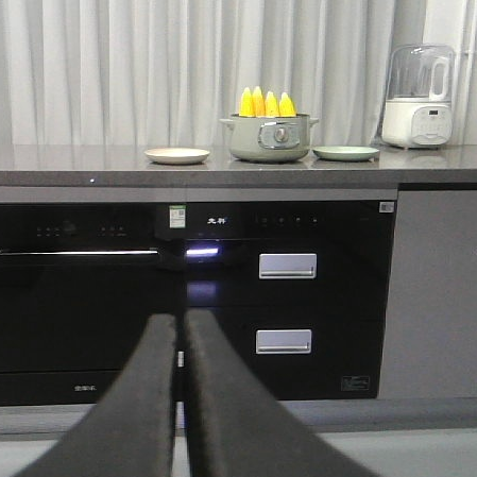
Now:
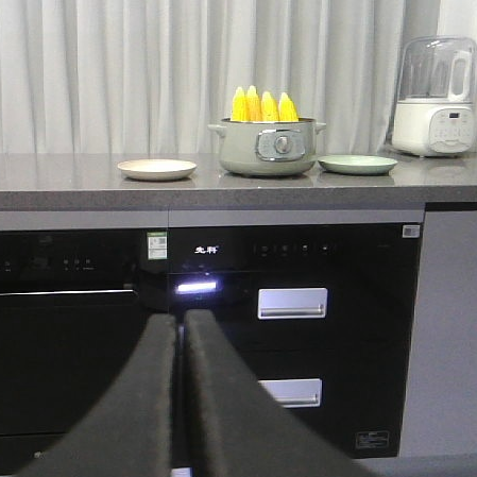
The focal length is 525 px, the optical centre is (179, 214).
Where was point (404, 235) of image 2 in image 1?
[380, 210]
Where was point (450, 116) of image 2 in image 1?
[430, 113]
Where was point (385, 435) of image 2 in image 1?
[366, 379]
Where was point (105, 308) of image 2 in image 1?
[134, 267]
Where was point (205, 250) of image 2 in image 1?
[216, 220]
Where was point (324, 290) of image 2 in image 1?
[314, 255]
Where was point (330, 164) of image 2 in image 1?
[322, 152]
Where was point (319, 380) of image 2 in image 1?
[309, 331]
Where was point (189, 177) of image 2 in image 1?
[203, 162]
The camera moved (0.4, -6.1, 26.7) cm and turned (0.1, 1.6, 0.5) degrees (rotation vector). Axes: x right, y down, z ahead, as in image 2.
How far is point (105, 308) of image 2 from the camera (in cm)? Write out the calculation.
Same point in image 1: (134, 267)
Lens distortion: small
Corrected for the turn = (134, 267) rotated by (-0.1, -1.6, -0.5) degrees = (120, 269)
Shift in y = 269 - 308 = -39 px
Pixels from centre = 269 - 214 = 55 px
Depth = (focal length · move down - pixels from centre · move ahead) / shift = (525 · (-6.1) - 55 · 26.7) / (-39) = (-3202.5 - 1468.5) / (-39) = -4671 / (-39) = 119.8 cm
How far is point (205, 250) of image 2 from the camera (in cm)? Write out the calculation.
Same point in image 1: (216, 220)
Lens distortion: small
Corrected for the turn = (216, 220) rotated by (-0.1, -1.6, -0.5) degrees = (201, 221)
Shift in y = 221 - 250 = -29 px
Pixels from centre = 221 - 214 = 7 px
Depth = (focal length · move down - pixels from centre · move ahead) / shift = (525 · (-6.1) - 7 · 26.7) / (-29) = (-3202.5 - 186.9) / (-29) = -3389.4 / (-29) = 116.9 cm
